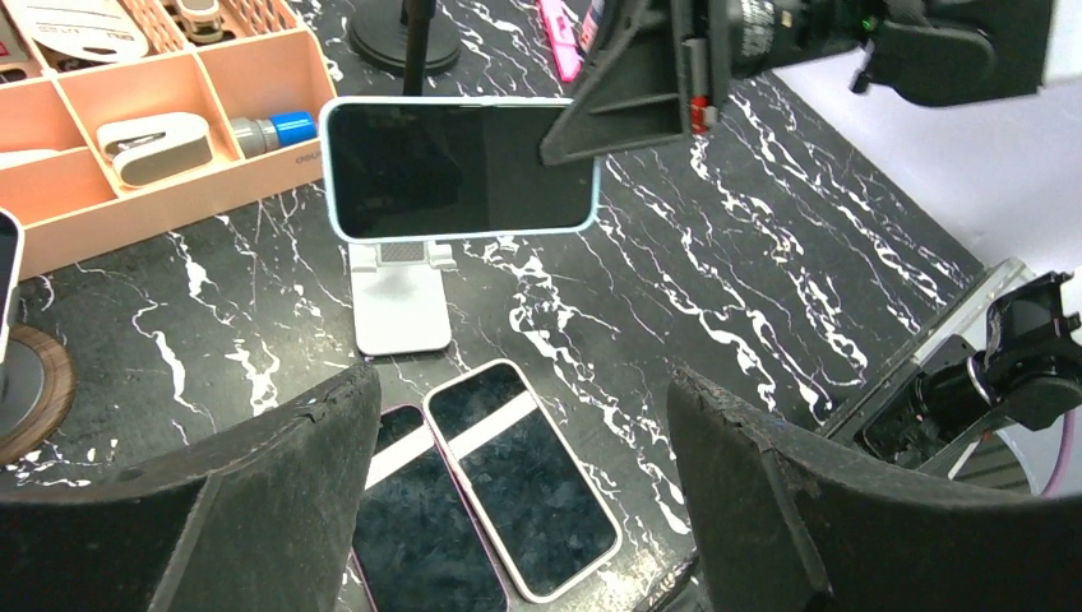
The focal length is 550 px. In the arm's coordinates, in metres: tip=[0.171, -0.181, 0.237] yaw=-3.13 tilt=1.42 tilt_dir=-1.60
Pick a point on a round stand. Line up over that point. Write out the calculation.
Round stand: at (38, 394)
Spot straight below the gripper: (431, 523)
Gap right in the picture ~ -0.230 m
Gap up in the picture ~ 0.058 m
Picture right, in the arm's axes = (cos(yaw), sin(yaw)) = (cos(-3.13), sin(-3.13)) = (-1.000, -0.012)
Picture up, in the arm's axes = (-sin(yaw), cos(yaw)) = (0.012, -1.000)
Move = gap right * picture right + gap up * picture up = -0.230 * (-1.000, -0.012) + 0.058 * (0.012, -1.000) = (0.231, -0.055) m
New position = tip + move = (0.171, -0.181) + (0.231, -0.055) = (0.402, -0.236) m
Length of the move = sqrt(0.231**2 + (-0.055)**2) = 0.237 m
Lined up before the move (within 0.02 m)? 0.237 >= 0.02, so no
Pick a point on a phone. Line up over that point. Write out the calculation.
Phone: at (546, 517)
Spot straight below the gripper: (431, 523)
Gap right in the picture ~ 0.072 m
Gap up in the picture ~ 0.007 m
Picture right, in the arm's axes = (cos(yaw), sin(yaw)) = (cos(-3.13), sin(-3.13)) = (-1.000, -0.012)
Picture up, in the arm's axes = (-sin(yaw), cos(yaw)) = (0.012, -1.000)
Move = gap right * picture right + gap up * picture up = 0.072 * (-1.000, -0.012) + 0.007 * (0.012, -1.000) = (-0.072, -0.008) m
New position = tip + move = (0.171, -0.181) + (-0.072, -0.008) = (0.099, -0.189) m
Length of the move = sqrt((-0.072)**2 + (-0.008)**2) = 0.072 m
Lined up before the move (within 0.02 m)? 0.072 >= 0.02, so no
